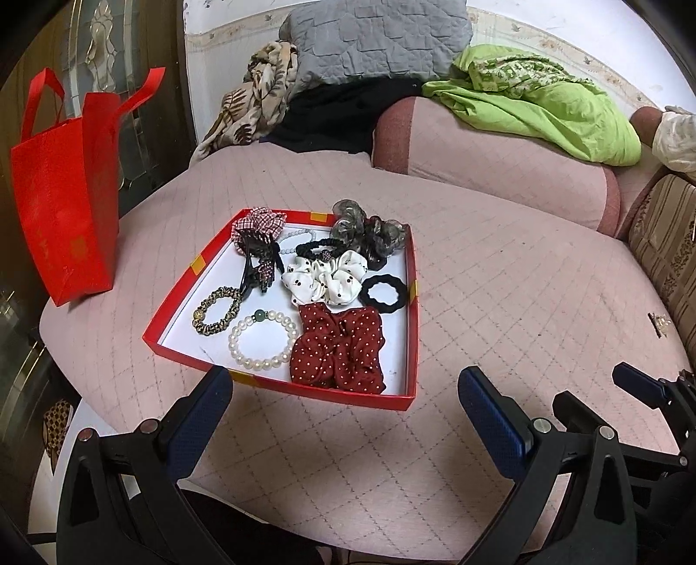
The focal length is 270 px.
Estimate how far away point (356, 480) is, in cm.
16.9
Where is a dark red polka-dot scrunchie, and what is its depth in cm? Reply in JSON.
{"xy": [337, 352], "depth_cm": 22.2}
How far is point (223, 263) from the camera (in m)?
0.333
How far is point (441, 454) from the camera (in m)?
0.180
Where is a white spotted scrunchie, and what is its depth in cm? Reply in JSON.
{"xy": [334, 281], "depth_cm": 27.0}
